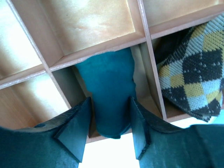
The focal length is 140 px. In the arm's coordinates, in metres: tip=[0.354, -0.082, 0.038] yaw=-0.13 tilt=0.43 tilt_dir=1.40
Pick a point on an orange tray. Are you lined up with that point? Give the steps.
Orange tray: at (95, 52)
Where the gripper would land: (109, 100)
Error right in the picture ~ -0.010 m
Error up in the picture ~ 0.055 m
Picture right, in the arm's axes = (cos(yaw), sin(yaw)) = (cos(-0.13), sin(-0.13)) = (0.992, -0.130)
Picture up, in the arm's axes = (-sin(yaw), cos(yaw)) = (0.130, 0.992)
Move = error right * picture right + error up * picture up = -0.010 * (0.992, -0.130) + 0.055 * (0.130, 0.992) = (-0.003, 0.056) m
Target = tip + move = (0.354, -0.082) + (-0.003, 0.056) = (0.351, -0.026) m
Distance to move = sqrt((-0.003)**2 + 0.056**2) = 0.056 m
Lined up (within 0.02 m)? 0.056 >= 0.02, so no
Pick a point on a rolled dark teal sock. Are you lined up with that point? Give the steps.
Rolled dark teal sock: at (109, 77)
Where the gripper would land: (109, 100)
Error right in the picture ~ 0.000 m
Error up in the picture ~ 0.032 m
Picture right, in the arm's axes = (cos(yaw), sin(yaw)) = (cos(-0.13), sin(-0.13)) = (0.992, -0.130)
Picture up, in the arm's axes = (-sin(yaw), cos(yaw)) = (0.130, 0.992)
Move = error right * picture right + error up * picture up = 0.000 * (0.992, -0.130) + 0.032 * (0.130, 0.992) = (0.004, 0.032) m
Target = tip + move = (0.354, -0.082) + (0.004, 0.032) = (0.358, -0.050) m
Distance to move = sqrt(0.004**2 + 0.032**2) = 0.032 m
Lined up (within 0.02 m)? 0.032 >= 0.02, so no
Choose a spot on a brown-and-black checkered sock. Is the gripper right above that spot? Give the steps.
Brown-and-black checkered sock: at (190, 70)
Where the gripper would land: (109, 100)
Error right in the picture ~ 0.067 m
Error up in the picture ~ 0.042 m
Picture right, in the arm's axes = (cos(yaw), sin(yaw)) = (cos(-0.13), sin(-0.13)) = (0.992, -0.130)
Picture up, in the arm's axes = (-sin(yaw), cos(yaw)) = (0.130, 0.992)
Move = error right * picture right + error up * picture up = 0.067 * (0.992, -0.130) + 0.042 * (0.130, 0.992) = (0.072, 0.033) m
Target = tip + move = (0.354, -0.082) + (0.072, 0.033) = (0.426, -0.049) m
Distance to move = sqrt(0.072**2 + 0.033**2) = 0.079 m
Lined up (within 0.02 m)? 0.079 >= 0.02, so no
